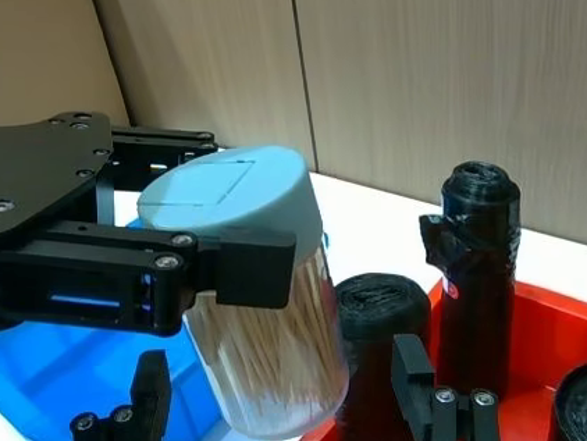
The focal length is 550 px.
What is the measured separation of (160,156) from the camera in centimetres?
18.2

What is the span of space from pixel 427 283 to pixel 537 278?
9.0 centimetres

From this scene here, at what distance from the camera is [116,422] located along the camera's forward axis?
13.7 centimetres

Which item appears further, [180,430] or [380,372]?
[180,430]

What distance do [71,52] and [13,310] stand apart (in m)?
0.771

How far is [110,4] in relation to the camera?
0.781m

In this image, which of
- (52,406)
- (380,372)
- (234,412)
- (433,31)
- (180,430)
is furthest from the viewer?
(433,31)

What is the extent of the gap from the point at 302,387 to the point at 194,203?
65 mm

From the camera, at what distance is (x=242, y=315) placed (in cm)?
15.0

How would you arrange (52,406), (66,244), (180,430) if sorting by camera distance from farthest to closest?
(52,406) → (180,430) → (66,244)

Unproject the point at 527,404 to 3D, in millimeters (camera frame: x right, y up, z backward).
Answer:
(150, -117, -363)

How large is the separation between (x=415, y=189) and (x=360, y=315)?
15.55 inches

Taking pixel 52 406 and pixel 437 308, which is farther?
pixel 52 406

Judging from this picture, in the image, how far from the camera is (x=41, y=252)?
0.376 ft

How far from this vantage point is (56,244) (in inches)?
4.66

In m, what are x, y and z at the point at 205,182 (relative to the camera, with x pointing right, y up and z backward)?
(-0.025, 0.011, -0.154)

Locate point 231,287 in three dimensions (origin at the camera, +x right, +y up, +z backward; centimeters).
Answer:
(-1.5, -1.6, -13.3)

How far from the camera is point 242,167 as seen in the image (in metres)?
0.158

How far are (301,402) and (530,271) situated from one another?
370 millimetres

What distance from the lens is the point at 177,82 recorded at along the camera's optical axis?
775 millimetres

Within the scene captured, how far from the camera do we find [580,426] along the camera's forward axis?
0.559 feet

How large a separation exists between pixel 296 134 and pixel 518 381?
1.277ft

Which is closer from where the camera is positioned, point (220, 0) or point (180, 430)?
point (180, 430)
